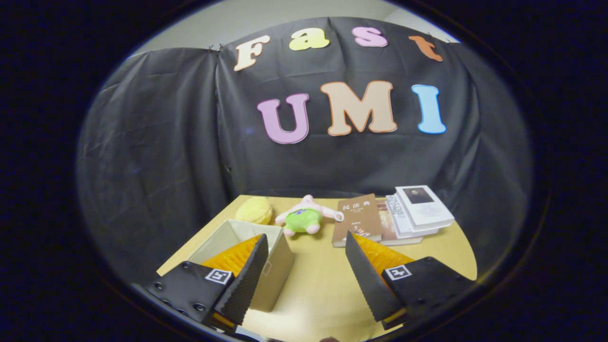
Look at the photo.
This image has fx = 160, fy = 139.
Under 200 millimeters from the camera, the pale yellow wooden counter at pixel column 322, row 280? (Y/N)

N

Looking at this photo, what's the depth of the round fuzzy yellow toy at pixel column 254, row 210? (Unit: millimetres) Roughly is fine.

approximately 631 millimeters

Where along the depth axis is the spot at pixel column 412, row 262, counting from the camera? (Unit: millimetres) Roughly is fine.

approximately 68 millimeters

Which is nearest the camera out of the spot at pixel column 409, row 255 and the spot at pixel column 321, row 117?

the spot at pixel column 409, row 255

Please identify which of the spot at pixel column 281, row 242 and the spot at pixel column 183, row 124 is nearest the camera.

the spot at pixel column 281, row 242

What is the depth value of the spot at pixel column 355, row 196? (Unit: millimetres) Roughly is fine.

approximately 905 millimeters

